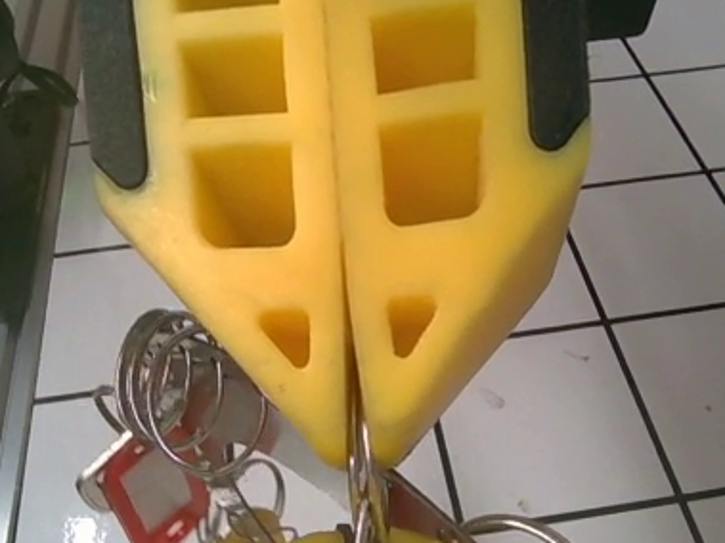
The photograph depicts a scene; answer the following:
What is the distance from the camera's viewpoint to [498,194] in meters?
0.07

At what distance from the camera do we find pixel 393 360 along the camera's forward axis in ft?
0.25

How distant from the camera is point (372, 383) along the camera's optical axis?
76 mm

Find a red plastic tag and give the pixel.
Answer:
(146, 496)

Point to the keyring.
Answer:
[358, 488]

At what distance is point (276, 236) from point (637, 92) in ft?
1.60

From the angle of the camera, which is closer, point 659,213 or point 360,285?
point 360,285

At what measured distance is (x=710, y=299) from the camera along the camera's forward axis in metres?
0.41

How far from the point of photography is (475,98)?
0.07 m

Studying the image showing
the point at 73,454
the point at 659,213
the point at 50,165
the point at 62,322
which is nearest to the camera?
the point at 73,454

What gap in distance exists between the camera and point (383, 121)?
7.6 centimetres

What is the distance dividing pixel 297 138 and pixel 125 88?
0.02m

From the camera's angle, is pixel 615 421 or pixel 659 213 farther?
pixel 659 213

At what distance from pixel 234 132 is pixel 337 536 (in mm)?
48

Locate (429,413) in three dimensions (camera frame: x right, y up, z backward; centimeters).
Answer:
(0.7, -1.5, -8.0)

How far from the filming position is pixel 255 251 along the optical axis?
0.08 metres

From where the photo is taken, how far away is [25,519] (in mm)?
336

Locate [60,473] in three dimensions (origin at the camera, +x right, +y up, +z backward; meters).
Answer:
(-0.143, -0.095, -0.350)

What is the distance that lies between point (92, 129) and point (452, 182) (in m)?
0.04
